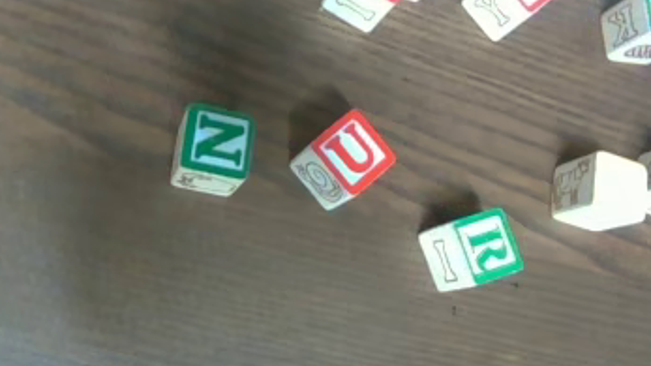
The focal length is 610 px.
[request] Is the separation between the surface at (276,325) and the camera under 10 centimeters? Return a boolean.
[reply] False
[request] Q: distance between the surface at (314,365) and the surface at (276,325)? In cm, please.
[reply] Roughly 2.5 centimeters
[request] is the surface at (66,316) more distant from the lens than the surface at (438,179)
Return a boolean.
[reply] False
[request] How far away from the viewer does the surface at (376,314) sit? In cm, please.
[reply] Roughly 29.0 centimeters
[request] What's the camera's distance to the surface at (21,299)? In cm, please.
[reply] Roughly 23.5 centimeters
